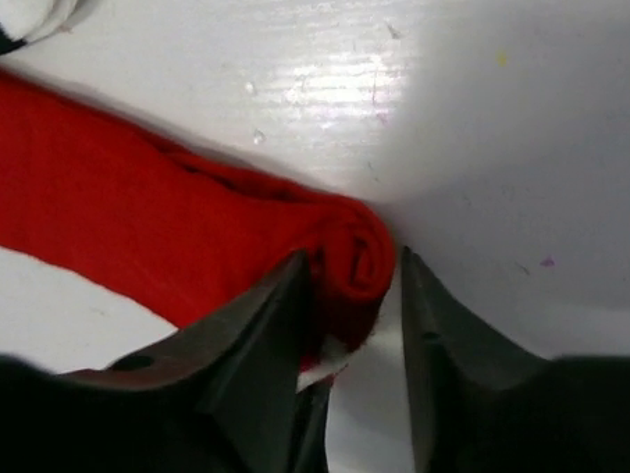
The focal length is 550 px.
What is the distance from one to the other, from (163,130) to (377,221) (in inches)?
2.76

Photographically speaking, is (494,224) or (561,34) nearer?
(561,34)

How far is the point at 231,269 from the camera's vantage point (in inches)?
6.80

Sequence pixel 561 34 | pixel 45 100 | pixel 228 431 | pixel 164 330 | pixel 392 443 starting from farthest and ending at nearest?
pixel 164 330 → pixel 392 443 → pixel 45 100 → pixel 561 34 → pixel 228 431

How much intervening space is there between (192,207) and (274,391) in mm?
84

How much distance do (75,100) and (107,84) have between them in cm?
1.7

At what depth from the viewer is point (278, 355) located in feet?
0.333

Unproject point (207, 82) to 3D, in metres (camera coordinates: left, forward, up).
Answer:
(0.028, 0.146, 0.041)

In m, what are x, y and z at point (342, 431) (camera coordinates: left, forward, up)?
(-0.012, 0.225, -0.078)

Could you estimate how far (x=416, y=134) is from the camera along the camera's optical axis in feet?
0.418

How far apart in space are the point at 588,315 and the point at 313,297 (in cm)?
7.2

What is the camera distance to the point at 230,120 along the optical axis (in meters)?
0.151

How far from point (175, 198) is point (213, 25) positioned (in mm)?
55

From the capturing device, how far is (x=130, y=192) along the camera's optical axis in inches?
6.88

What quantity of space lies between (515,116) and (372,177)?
4.1 cm

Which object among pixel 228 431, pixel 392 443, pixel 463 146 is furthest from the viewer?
pixel 392 443

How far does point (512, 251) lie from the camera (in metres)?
0.135

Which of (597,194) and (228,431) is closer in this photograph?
(228,431)

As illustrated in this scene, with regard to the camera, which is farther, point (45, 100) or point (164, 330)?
point (164, 330)

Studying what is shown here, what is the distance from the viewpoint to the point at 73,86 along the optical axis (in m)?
0.171

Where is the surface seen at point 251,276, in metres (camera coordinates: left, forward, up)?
(0.019, 0.170, -0.012)

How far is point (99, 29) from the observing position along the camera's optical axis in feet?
0.498

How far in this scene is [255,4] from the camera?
126 millimetres
